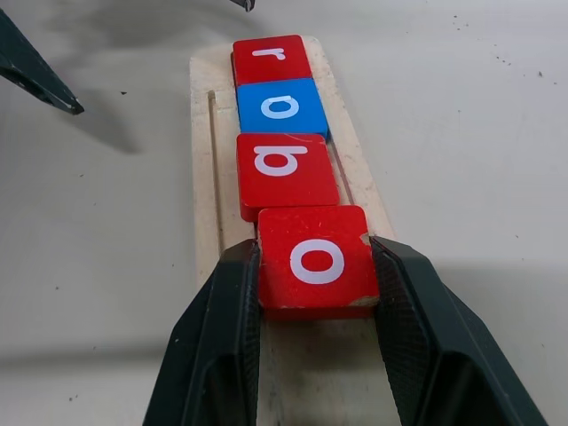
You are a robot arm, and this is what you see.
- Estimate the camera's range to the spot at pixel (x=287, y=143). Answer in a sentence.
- It's roughly 4.7 inches from the lens.
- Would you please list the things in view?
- Letter blocks, a wooden tray, dark gripper fingers, a pale surface
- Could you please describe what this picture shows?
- A gripper's dark fingers are around a lettered block at the end of a row of blocks on a wooden tray, which rests on a pale surface.
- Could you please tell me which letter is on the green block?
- There is no green block here; the only block that isn't red is blue, and it shows the letter "a".
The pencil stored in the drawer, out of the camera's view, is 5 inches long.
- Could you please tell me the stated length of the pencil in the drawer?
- 5 inches
